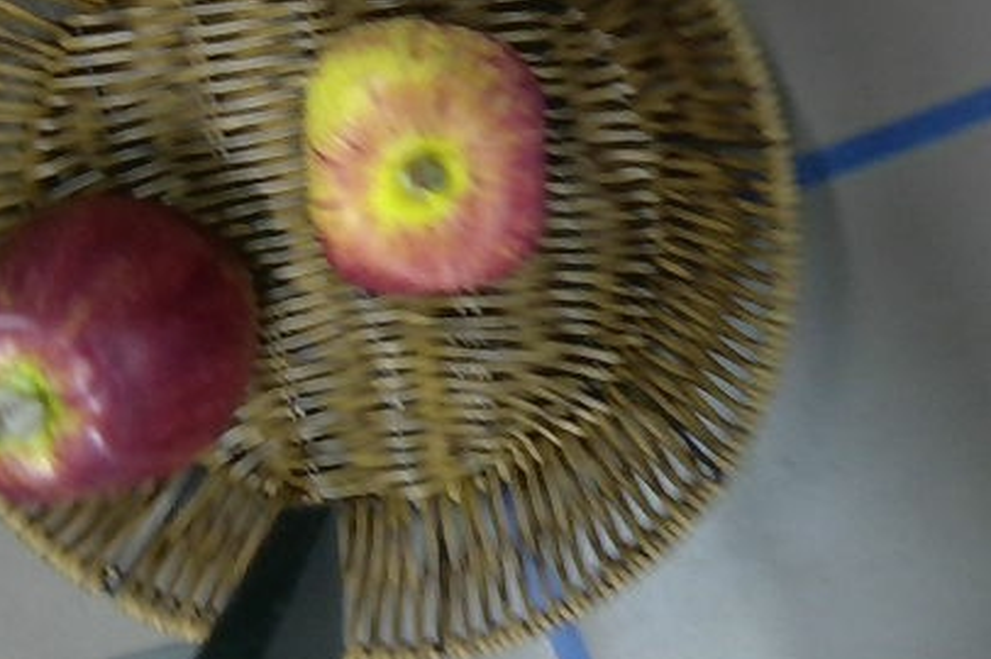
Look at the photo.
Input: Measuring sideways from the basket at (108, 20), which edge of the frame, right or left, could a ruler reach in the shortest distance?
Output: left
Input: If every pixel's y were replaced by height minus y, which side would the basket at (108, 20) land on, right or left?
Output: left
